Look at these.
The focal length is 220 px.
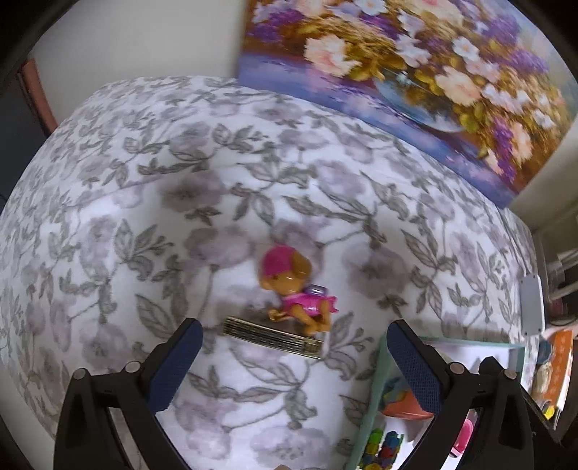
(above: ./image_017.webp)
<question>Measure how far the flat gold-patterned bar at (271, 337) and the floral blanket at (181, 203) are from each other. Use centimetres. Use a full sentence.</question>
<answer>The Euclidean distance from the flat gold-patterned bar at (271, 337) to the floral blanket at (181, 203) measures 16.7 cm.</answer>
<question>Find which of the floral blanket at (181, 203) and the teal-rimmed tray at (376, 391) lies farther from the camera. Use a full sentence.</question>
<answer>Checking the floral blanket at (181, 203) against the teal-rimmed tray at (376, 391), the farther from the camera turns out to be the floral blanket.</answer>
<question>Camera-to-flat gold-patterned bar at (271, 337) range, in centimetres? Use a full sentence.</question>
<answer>The range from the camera to the flat gold-patterned bar at (271, 337) is 16.4 cm.</answer>
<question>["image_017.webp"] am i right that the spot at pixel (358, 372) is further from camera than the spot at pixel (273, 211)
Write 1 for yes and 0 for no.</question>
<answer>0</answer>
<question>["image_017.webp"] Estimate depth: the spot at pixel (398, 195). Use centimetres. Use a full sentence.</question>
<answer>Judging by eye, the spot at pixel (398, 195) is 24.6 cm from the camera.</answer>
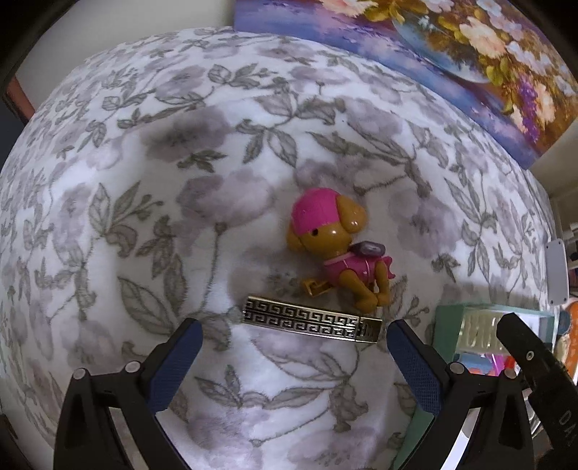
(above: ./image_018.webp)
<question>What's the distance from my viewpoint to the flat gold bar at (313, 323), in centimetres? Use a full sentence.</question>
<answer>From where the picture was taken, the flat gold bar at (313, 323) is about 11.5 cm away.</answer>
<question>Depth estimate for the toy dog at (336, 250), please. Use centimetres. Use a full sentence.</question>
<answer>From the lens, the toy dog at (336, 250) is about 11.9 cm away.</answer>
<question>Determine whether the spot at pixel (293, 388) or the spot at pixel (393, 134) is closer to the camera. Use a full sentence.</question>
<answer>From the camera's viewpoint, the closer of the spot at pixel (293, 388) and the spot at pixel (393, 134) is the spot at pixel (293, 388).</answer>
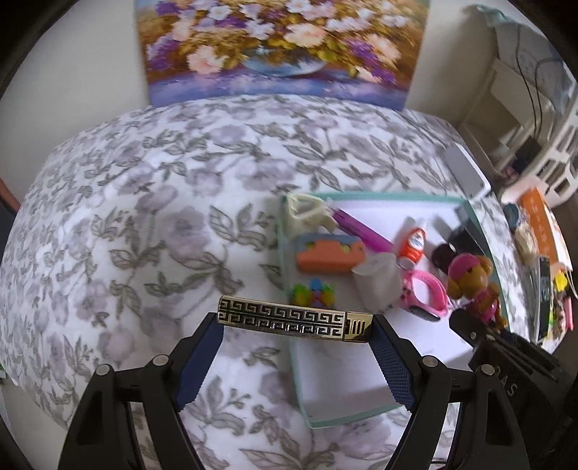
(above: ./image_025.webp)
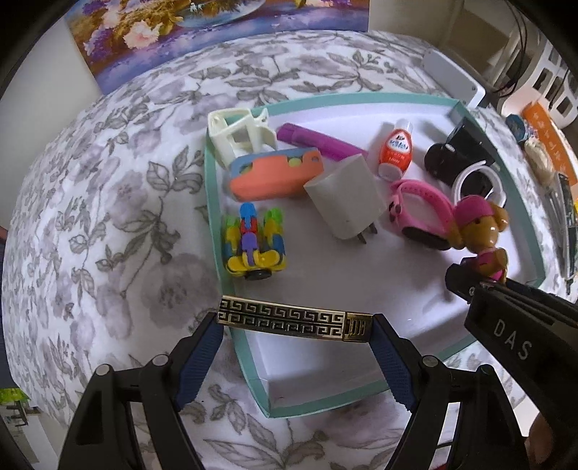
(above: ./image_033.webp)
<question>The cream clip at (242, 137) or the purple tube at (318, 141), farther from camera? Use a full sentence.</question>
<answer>Between the purple tube at (318, 141) and the cream clip at (242, 137), the one that lies farther from the camera is the purple tube.</answer>
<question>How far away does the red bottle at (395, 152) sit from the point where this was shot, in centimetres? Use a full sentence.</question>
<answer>In camera coordinates, the red bottle at (395, 152) has a depth of 15.3 cm.</answer>
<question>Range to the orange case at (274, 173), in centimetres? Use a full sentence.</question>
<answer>Seen from the camera, the orange case at (274, 173) lies at a depth of 15.1 cm.</answer>
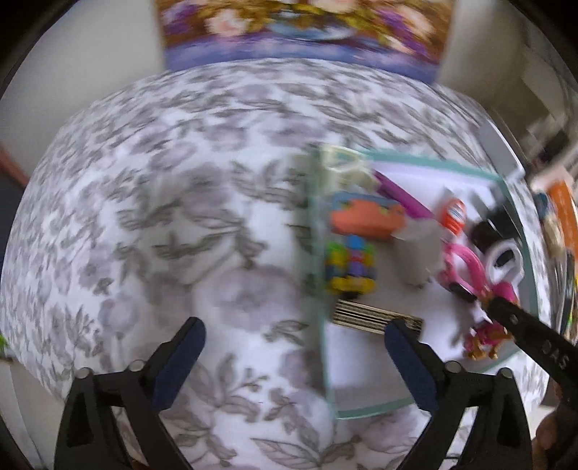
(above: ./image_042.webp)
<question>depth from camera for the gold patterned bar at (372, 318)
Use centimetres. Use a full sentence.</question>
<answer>Seen from the camera, the gold patterned bar at (372, 318) lies at a depth of 16.0 cm.</answer>
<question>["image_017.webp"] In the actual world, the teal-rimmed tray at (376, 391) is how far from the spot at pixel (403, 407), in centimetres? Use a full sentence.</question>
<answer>Going straight from the teal-rimmed tray at (376, 391) to the spot at pixel (403, 407) covers 3.4 cm.</answer>
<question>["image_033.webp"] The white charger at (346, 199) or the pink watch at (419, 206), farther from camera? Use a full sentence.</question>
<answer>Out of the white charger at (346, 199) and the pink watch at (419, 206), the one further from the camera is the pink watch.</answer>
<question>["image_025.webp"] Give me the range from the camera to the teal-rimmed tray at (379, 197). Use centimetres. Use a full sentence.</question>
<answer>The range from the camera to the teal-rimmed tray at (379, 197) is 25.1 cm.</answer>
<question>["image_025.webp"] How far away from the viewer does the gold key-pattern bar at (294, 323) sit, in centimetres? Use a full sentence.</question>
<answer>The gold key-pattern bar at (294, 323) lies at roughly 10.3 cm from the camera.</answer>
